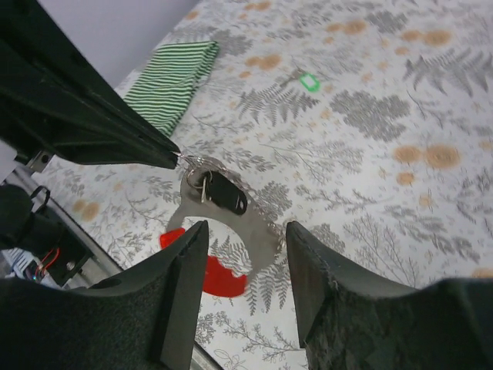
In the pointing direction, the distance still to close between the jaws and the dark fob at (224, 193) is 6.4 centimetres.
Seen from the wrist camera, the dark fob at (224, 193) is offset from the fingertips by 1.8 centimetres left.
